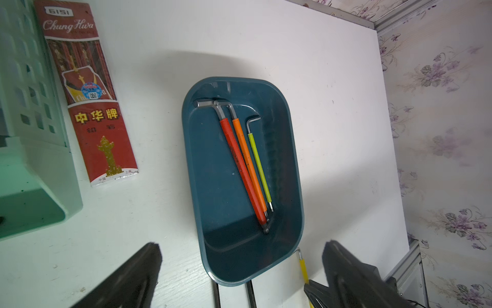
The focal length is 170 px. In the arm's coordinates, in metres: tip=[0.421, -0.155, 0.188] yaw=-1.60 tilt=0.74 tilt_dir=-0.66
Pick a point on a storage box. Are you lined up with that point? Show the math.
Storage box: at (293, 159)
Spot straight below the gripper: (194, 209)
Gap right in the picture ~ 0.155 m
Gap up in the picture ~ 0.057 m
Picture right, in the arm's axes = (cos(yaw), sin(yaw)) = (cos(-1.60), sin(-1.60)) = (-0.029, -1.000)
Picture up, in the arm's axes = (-sin(yaw), cos(yaw)) = (1.000, -0.029)
Move = gap right * picture right + gap up * picture up = 0.155 * (-0.029, -1.000) + 0.057 * (1.000, -0.029) = (0.053, -0.157) m
New position = tip + move = (0.421, -0.155) + (0.053, -0.157) = (0.474, -0.312) m
Length of the move = sqrt(0.053**2 + (-0.157)**2) = 0.166 m
Lined up (within 0.02 m)? 0.166 >= 0.02, so no
